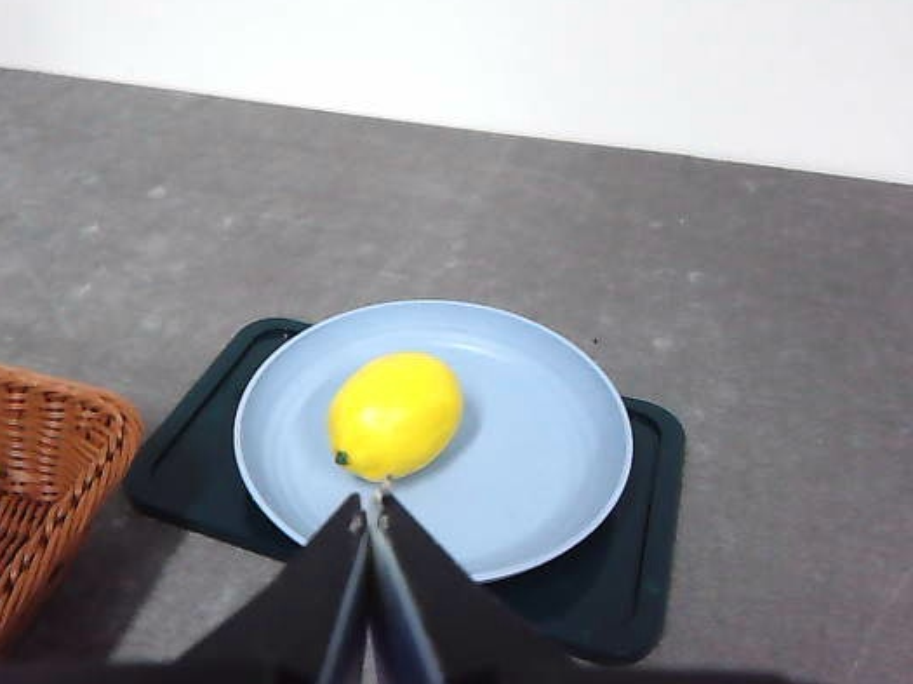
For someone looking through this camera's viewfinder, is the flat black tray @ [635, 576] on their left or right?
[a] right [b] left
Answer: a
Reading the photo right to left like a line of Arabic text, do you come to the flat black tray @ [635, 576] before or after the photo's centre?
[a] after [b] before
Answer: b
